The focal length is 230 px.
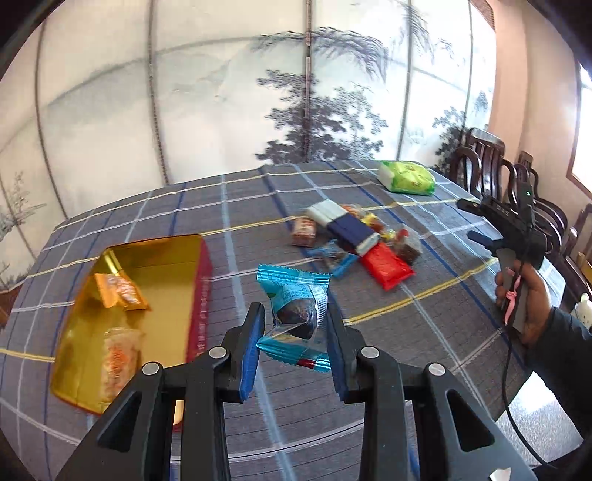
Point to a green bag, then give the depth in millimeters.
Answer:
[407, 177], 480 millimeters

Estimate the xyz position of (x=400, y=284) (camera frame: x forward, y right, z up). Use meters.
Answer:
(0.284, 0.144, -0.045)

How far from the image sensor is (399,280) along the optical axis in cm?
28.0

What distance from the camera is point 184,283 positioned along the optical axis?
0.930 ft

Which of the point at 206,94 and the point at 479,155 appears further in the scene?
the point at 479,155

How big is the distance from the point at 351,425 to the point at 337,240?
9.52 inches

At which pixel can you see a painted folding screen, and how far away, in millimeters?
[259,92], 583 millimeters

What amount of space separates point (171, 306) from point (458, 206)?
0.437 meters

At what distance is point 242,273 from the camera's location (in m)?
0.300

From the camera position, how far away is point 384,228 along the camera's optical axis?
35.8cm

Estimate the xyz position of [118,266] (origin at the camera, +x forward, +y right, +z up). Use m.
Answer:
(0.280, -0.279, -0.025)

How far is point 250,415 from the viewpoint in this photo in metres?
0.163

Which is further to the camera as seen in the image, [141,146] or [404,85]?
[404,85]

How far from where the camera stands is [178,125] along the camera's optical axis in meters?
0.570

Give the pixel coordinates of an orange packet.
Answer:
(120, 292)

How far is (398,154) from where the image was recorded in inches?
36.85

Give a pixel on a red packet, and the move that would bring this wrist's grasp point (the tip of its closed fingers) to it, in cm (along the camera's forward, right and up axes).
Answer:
(386, 264), offset (16.5, 12.7, 1.6)

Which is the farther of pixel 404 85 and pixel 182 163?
pixel 404 85

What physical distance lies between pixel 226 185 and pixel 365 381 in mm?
535

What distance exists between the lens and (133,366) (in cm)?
17.0

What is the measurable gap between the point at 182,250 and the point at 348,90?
0.771 metres

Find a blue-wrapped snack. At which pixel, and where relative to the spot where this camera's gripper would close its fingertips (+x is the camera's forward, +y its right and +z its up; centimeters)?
(296,307), offset (-2.0, 0.1, 0.7)
